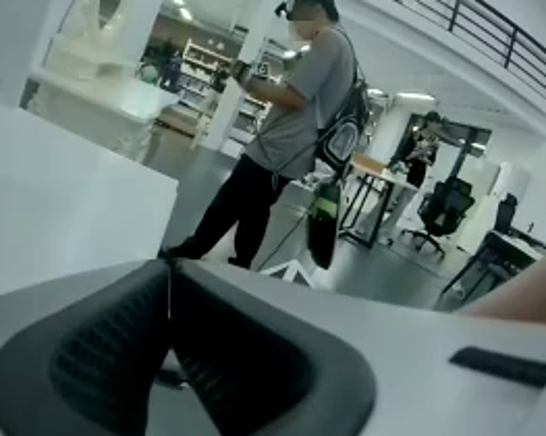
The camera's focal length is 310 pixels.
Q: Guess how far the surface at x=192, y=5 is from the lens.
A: The surface at x=192, y=5 sits about 3.96 m away.
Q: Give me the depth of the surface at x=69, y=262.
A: Roughly 0.26 m from the viewpoint.
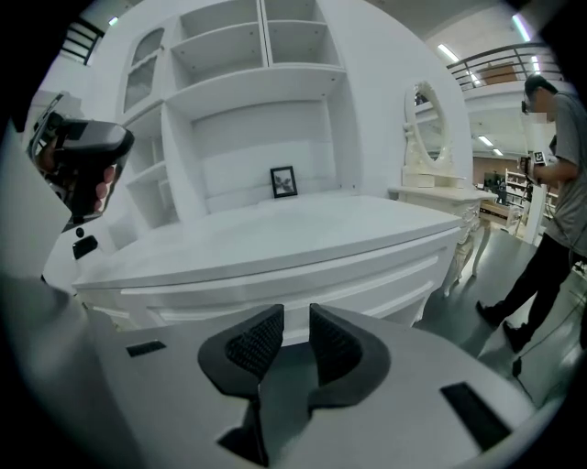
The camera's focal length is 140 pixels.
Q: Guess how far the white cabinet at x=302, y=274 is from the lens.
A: The white cabinet at x=302, y=274 sits about 0.14 m away.
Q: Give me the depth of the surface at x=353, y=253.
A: Roughly 0.15 m from the viewpoint.
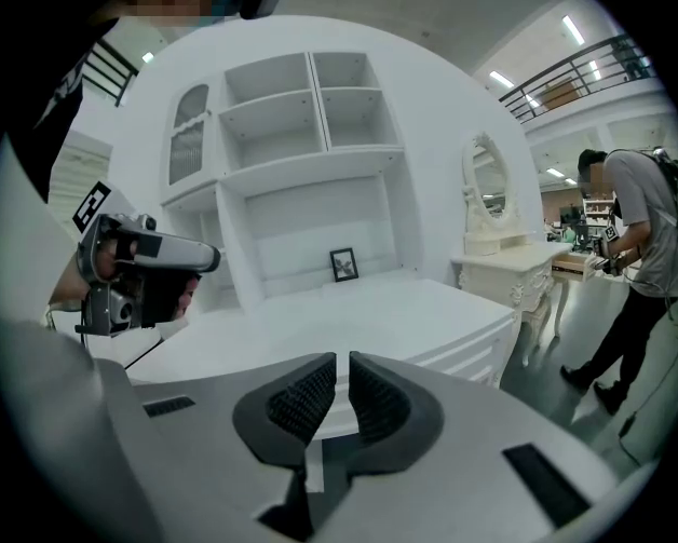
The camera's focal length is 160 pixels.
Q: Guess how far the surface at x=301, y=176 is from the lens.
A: The surface at x=301, y=176 sits about 0.66 m away.
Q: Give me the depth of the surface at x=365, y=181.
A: Roughly 0.80 m from the viewpoint.
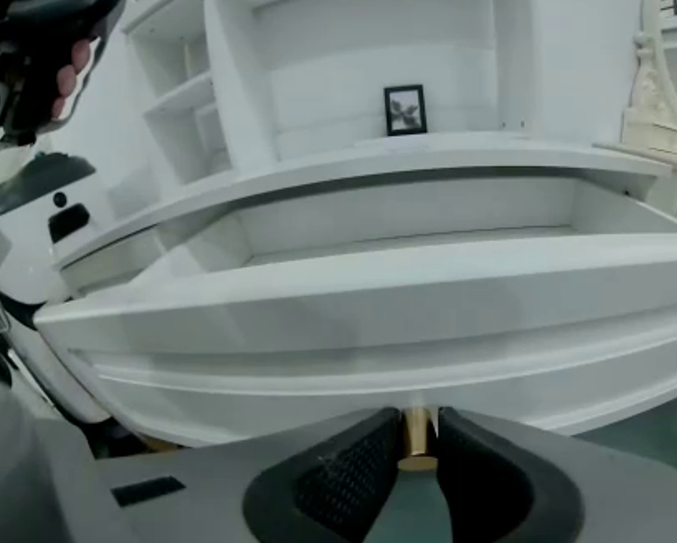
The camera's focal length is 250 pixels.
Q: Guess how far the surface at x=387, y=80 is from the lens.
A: The surface at x=387, y=80 sits about 0.67 m away.
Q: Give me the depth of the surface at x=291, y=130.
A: Roughly 0.80 m from the viewpoint.
